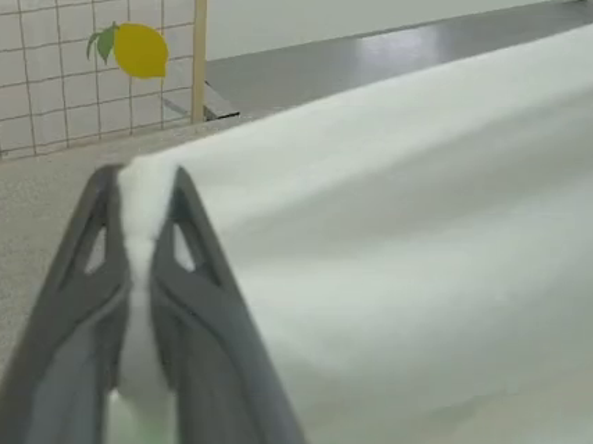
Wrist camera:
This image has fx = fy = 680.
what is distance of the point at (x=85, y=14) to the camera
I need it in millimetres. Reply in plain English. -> Its depth is about 840 millimetres.
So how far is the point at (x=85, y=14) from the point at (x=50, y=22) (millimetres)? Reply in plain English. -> It's about 48 millimetres.
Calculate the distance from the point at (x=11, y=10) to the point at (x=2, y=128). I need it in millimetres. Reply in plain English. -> It's about 174 millimetres.
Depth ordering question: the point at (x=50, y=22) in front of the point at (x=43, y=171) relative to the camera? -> No
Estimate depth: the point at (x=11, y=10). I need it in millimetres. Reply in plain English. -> Estimated at 782 millimetres.
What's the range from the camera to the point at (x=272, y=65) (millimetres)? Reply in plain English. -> The camera is 1349 millimetres from the point at (x=272, y=65).
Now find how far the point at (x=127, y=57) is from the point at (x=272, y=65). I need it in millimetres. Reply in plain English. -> Just about 483 millimetres.
